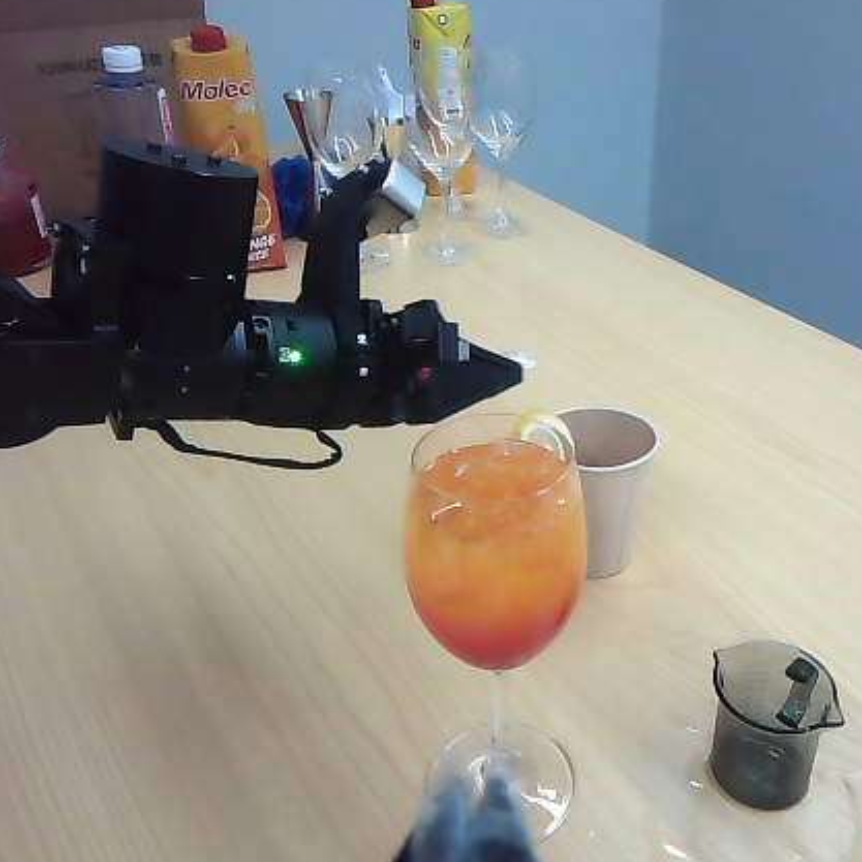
[request] Would the gripper still be short of the lemon slice @ 528,431 after advancing 10 centimeters in the direction it points?
[reply] Yes
